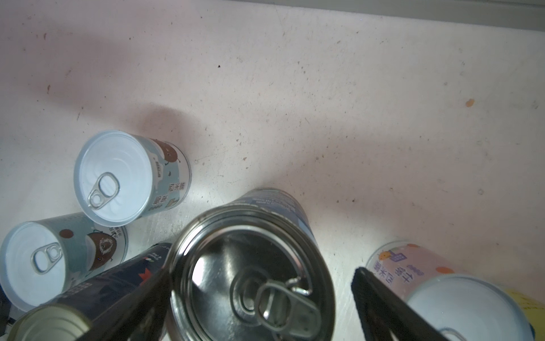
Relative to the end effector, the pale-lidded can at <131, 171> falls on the left.
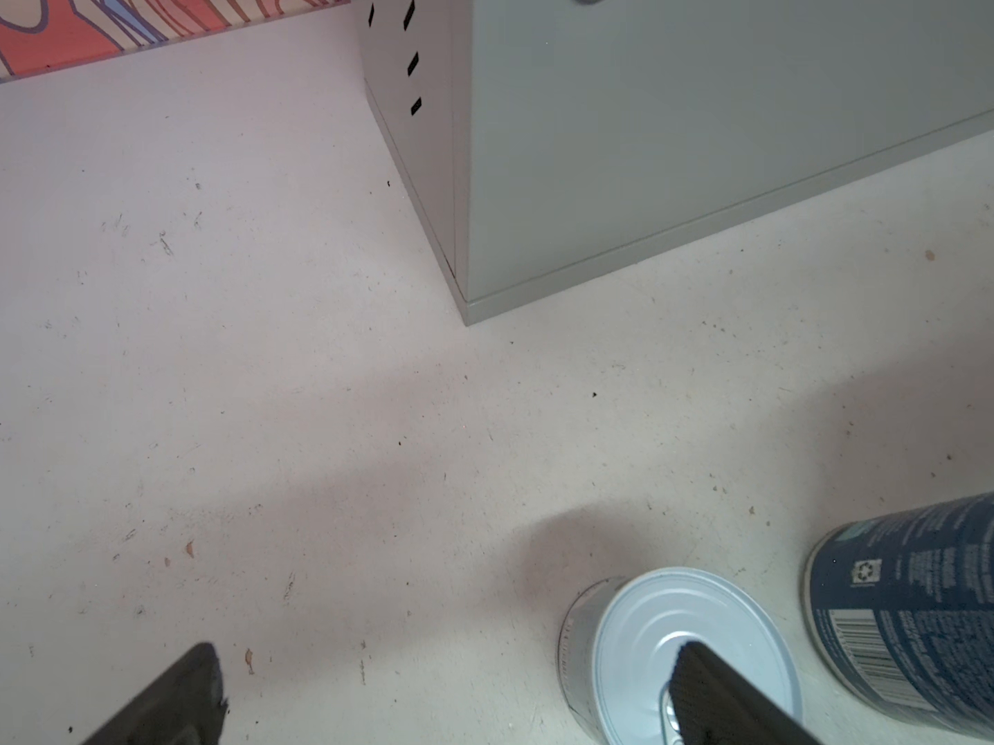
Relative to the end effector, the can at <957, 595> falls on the right.
